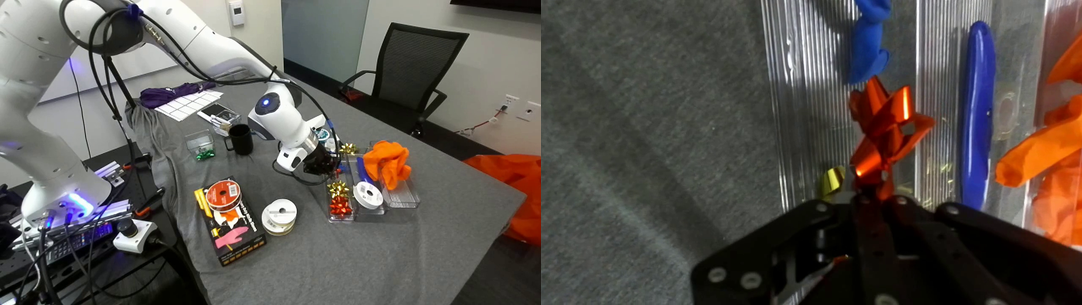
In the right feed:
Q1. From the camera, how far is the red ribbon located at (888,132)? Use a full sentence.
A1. The distance from the camera to the red ribbon located at (888,132) is 13.0 cm.

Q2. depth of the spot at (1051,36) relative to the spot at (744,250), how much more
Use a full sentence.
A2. The range offset of the spot at (1051,36) beyond the spot at (744,250) is 10.8 cm.

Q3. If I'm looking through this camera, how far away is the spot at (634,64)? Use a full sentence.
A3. The distance between the lens and the spot at (634,64) is 14.6 cm.

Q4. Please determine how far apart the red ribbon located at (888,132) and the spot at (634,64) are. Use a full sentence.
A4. The actual distance between the red ribbon located at (888,132) and the spot at (634,64) is close to 12.1 cm.

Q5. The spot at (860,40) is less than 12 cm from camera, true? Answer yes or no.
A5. no

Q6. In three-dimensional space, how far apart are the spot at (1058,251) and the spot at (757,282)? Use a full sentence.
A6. Taking depth into account, the spot at (1058,251) and the spot at (757,282) are 9.3 cm apart.

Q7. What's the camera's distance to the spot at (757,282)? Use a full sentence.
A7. Measured from the camera, the spot at (757,282) is 8.7 cm away.

